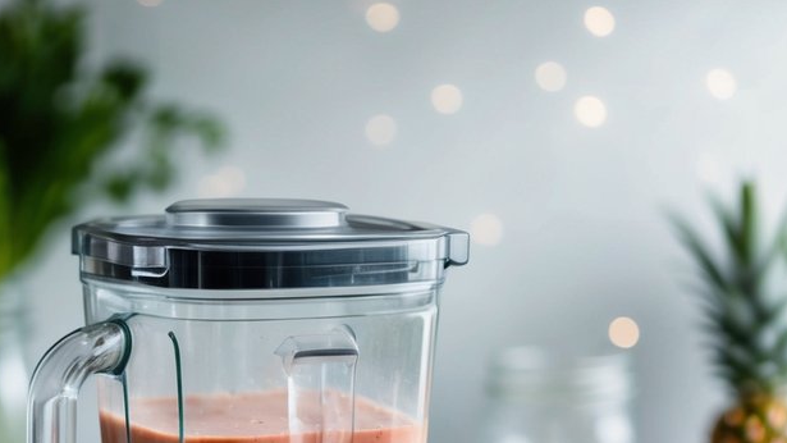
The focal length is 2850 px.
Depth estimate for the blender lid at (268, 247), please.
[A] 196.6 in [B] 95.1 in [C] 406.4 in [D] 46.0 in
D
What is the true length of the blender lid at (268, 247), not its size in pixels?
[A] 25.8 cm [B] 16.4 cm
B
